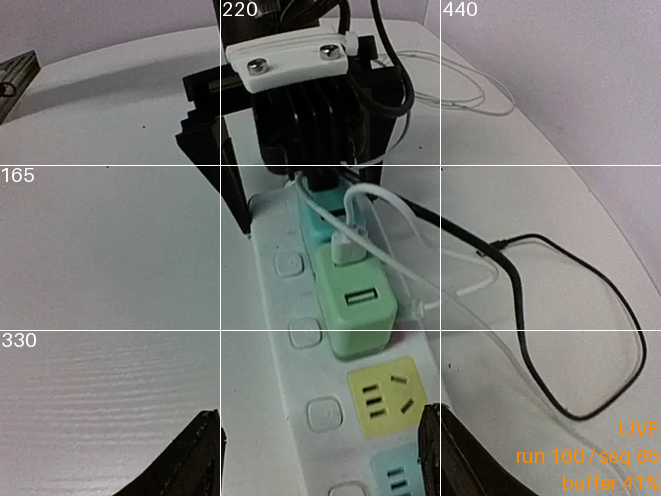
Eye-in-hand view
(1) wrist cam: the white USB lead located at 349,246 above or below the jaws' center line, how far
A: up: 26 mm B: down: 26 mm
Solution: A: up: 26 mm
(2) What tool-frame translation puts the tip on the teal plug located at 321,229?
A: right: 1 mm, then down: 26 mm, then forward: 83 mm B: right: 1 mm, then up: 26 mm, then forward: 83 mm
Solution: B: right: 1 mm, then up: 26 mm, then forward: 83 mm
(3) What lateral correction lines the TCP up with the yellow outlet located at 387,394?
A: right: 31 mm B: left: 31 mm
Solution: A: right: 31 mm
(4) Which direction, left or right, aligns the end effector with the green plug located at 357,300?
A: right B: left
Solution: A: right
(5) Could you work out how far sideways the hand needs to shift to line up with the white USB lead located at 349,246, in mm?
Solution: right: 12 mm
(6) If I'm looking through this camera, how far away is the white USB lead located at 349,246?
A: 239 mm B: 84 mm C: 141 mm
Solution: C: 141 mm
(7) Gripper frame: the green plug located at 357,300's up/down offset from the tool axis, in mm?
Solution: up: 8 mm
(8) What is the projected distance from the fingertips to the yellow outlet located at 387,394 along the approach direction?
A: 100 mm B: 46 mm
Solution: B: 46 mm
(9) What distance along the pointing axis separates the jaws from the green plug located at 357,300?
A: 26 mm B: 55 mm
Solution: B: 55 mm
